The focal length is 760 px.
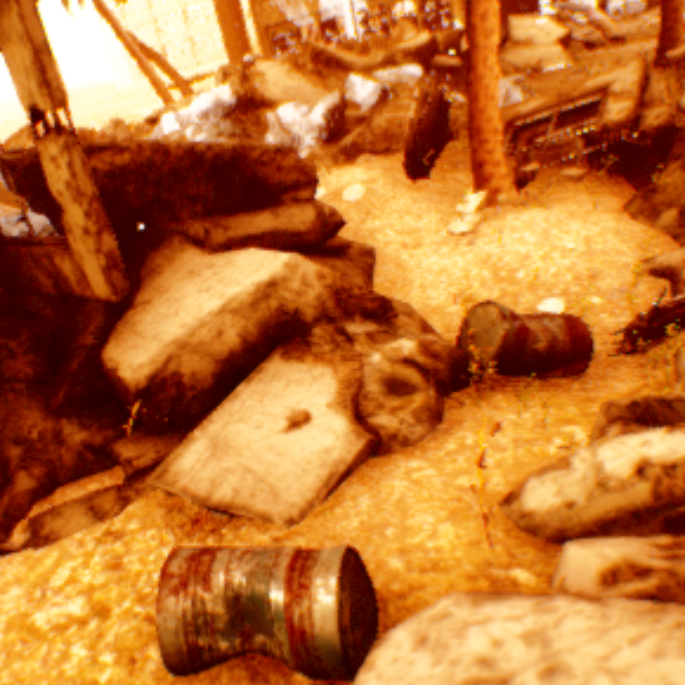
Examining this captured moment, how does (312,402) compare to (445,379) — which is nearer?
(312,402)

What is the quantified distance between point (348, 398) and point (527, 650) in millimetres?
2827

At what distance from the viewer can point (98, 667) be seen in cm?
342

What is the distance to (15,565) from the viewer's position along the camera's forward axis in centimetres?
456

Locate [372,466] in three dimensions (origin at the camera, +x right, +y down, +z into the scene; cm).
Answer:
(15, 78, 479)

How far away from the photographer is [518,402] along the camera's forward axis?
571cm

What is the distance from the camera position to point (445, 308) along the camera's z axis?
26.2 ft

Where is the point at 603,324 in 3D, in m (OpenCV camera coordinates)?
(2.28, -0.15, 7.30)

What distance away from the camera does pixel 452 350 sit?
6145 millimetres

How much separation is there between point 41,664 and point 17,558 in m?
1.29

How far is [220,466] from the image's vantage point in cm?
457

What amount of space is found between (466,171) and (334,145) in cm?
446

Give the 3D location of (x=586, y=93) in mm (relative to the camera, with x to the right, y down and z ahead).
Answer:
(3150, -3315, 10761)

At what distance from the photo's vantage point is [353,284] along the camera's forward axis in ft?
19.9

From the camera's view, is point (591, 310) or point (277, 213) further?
point (277, 213)

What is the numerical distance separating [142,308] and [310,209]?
2.83m

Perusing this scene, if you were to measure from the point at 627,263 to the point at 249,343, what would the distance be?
4.49 m

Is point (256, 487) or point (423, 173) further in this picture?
point (423, 173)

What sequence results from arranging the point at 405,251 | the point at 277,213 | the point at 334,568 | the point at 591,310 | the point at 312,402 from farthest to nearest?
1. the point at 405,251
2. the point at 277,213
3. the point at 591,310
4. the point at 312,402
5. the point at 334,568

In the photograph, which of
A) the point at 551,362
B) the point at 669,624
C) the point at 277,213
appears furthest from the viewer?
the point at 277,213

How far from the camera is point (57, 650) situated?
3.60 metres

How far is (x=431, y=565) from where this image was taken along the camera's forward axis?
375 cm

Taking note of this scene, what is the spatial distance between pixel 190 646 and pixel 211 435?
1.88 metres
